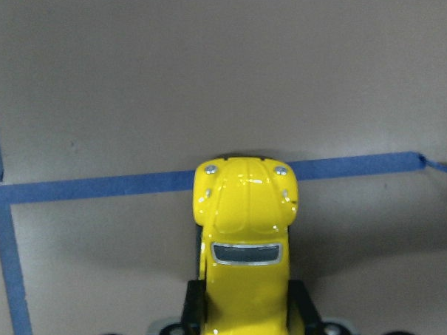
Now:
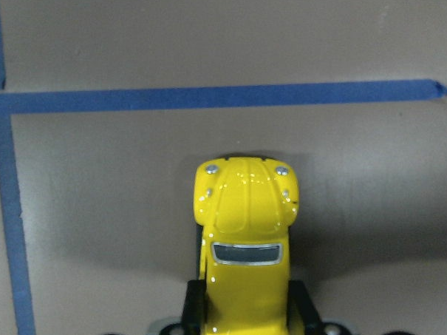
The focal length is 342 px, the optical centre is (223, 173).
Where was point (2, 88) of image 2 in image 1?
[0, 180]
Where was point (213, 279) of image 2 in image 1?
moved
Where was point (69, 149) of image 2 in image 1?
[68, 234]
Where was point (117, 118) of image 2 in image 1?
[112, 203]
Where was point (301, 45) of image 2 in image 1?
[286, 126]
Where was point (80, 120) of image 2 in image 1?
[77, 206]
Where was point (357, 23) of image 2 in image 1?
[340, 102]
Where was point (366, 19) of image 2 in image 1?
[347, 98]
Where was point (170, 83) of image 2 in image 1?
[162, 167]
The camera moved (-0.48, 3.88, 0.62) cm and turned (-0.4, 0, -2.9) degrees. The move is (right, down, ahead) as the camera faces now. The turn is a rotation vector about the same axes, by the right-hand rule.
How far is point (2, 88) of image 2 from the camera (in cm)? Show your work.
Same point in image 1: (0, 180)
Lens distortion: small
With the camera's turn undone = (0, 180) rotated by (0.4, 0, 2.9) degrees = (0, 166)
Shift in y = 166 − 88 = 78 px
Pixels from centre = 166 − 173 = -7 px
Depth = (focal length × move down − pixels from centre × move ahead) ÷ shift = (342 × 3.88 − (-7) × 0.62) ÷ 78 = (1326.96 − (-4.34)) ÷ 78 = 1331.3 ÷ 78 = 17.1 cm
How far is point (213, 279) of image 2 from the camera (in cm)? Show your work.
Same point in image 1: it moved, so can't triangulate
Depth by eye ≈ 14.2 cm
